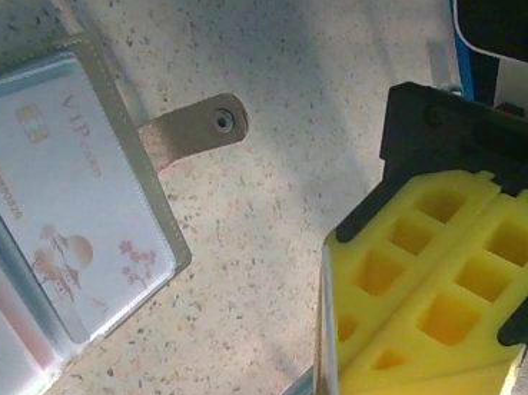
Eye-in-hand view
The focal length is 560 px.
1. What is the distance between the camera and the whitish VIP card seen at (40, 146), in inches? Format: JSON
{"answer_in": 7.4}
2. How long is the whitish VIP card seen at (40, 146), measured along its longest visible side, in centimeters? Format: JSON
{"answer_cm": 8.8}
